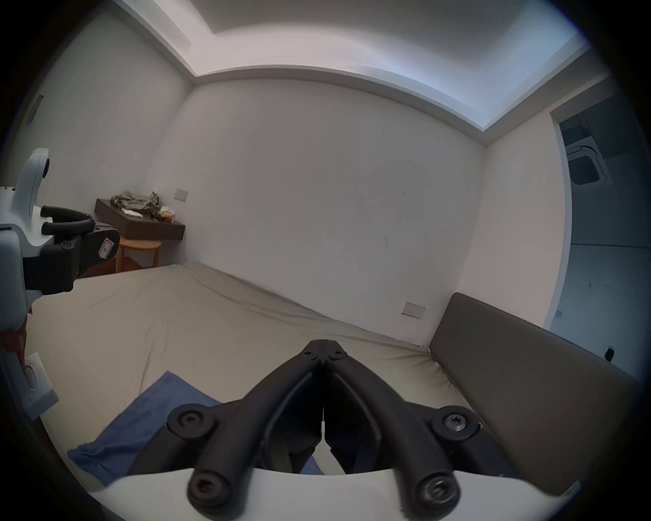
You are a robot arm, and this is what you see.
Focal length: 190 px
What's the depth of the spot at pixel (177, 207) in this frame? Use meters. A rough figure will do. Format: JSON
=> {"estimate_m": 1.4}
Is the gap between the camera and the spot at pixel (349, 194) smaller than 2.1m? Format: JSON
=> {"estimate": true}
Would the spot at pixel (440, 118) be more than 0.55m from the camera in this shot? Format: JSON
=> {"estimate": true}
